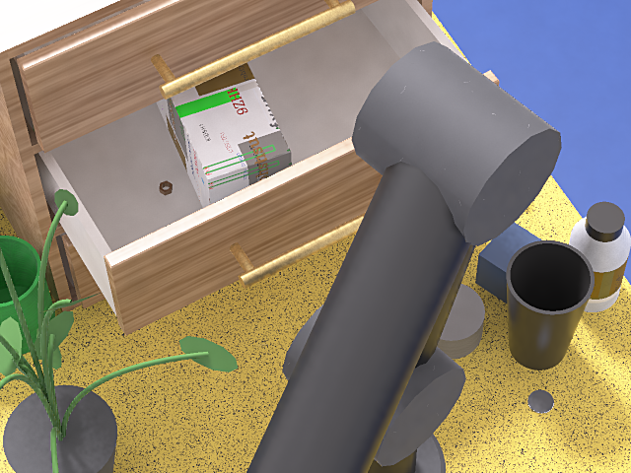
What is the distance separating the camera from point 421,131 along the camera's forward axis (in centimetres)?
100.1

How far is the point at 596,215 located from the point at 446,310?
28.1 centimetres

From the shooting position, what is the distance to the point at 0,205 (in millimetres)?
1481

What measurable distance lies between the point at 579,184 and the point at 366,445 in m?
1.521

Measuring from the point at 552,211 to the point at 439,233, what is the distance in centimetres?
49.1

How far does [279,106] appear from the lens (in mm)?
1386

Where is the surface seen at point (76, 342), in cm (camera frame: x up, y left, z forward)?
(-8.7, 19.7, 140.9)

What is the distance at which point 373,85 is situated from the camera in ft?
4.584

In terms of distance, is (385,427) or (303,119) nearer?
(385,427)

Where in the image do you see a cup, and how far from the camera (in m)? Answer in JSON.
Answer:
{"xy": [548, 289], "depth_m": 1.373}

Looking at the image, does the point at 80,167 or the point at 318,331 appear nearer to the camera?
the point at 318,331

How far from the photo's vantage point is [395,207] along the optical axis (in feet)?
3.296

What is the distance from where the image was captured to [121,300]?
4.039 feet

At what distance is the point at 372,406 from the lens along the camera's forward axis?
39.08 inches

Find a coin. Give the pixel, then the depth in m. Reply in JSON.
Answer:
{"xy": [540, 401], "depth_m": 1.369}

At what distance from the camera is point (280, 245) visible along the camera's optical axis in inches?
50.85

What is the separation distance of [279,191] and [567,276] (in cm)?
26.2

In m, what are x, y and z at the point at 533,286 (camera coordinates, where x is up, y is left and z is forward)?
(-0.040, -0.175, 1.370)

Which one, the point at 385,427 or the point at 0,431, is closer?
the point at 385,427
